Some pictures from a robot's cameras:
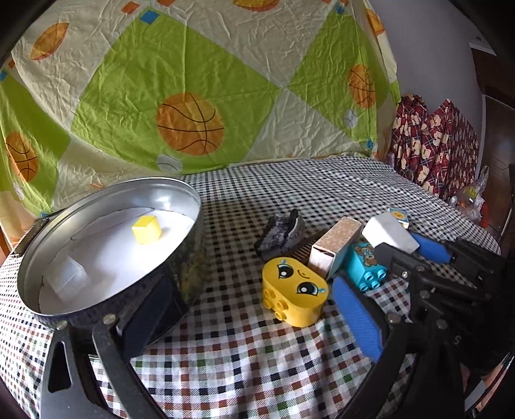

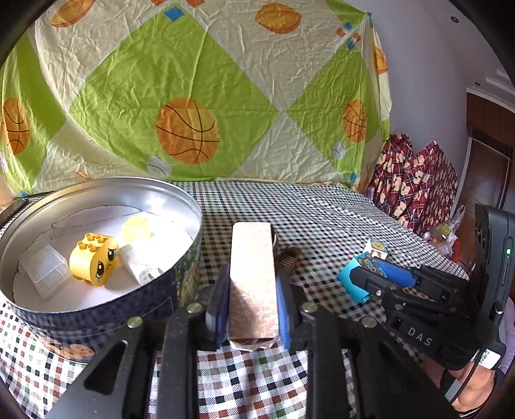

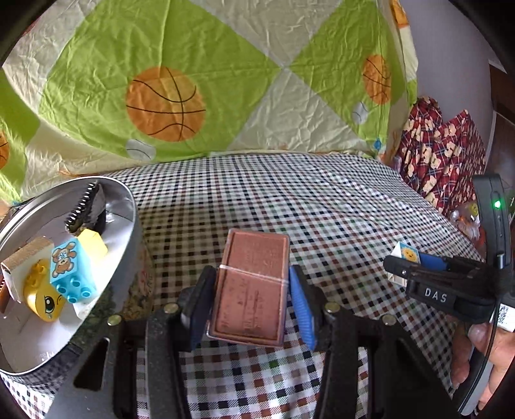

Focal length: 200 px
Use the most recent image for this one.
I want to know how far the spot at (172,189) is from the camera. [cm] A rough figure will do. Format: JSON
{"answer_cm": 31}
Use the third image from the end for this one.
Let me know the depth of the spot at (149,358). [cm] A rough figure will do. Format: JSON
{"answer_cm": 12}
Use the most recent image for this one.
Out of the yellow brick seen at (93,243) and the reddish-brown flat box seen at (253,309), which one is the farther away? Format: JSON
{"answer": "yellow brick"}
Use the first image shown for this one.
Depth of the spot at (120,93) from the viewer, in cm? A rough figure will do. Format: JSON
{"answer_cm": 30}
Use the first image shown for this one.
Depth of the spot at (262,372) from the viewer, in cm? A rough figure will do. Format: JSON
{"answer_cm": 12}
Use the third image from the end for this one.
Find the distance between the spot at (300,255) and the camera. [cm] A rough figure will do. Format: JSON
{"answer_cm": 21}
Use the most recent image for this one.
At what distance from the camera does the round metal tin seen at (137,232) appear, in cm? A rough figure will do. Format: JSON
{"answer_cm": 13}
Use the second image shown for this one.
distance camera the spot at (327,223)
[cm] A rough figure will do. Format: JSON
{"answer_cm": 40}
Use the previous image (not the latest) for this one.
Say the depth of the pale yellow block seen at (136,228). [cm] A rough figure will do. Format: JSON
{"answer_cm": 21}
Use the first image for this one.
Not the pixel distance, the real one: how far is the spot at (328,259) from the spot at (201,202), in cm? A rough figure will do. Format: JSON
{"answer_cm": 14}
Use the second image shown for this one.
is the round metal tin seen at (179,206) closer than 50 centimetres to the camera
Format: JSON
{"answer": true}
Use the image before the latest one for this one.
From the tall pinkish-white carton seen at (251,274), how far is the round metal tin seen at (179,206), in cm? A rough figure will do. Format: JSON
{"answer_cm": 19}
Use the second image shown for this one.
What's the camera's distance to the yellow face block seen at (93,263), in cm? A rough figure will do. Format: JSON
{"answer_cm": 14}
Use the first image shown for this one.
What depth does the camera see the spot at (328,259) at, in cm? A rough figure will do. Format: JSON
{"answer_cm": 17}
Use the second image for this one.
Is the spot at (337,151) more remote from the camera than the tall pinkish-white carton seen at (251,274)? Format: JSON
{"answer": true}
